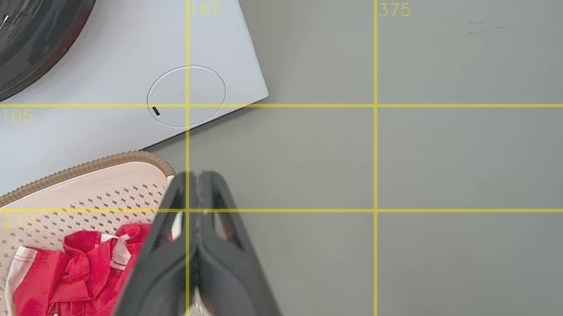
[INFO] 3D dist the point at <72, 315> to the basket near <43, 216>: 0.13 m
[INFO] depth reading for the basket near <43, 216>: 0.49 m
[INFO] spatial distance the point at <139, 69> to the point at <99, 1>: 0.10 m
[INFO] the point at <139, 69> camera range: 0.49 m
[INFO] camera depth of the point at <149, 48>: 0.47 m
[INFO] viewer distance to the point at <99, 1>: 0.42 m
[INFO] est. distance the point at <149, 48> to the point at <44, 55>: 0.12 m
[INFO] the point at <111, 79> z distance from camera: 0.49 m
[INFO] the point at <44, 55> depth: 0.41 m
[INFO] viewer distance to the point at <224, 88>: 0.55 m
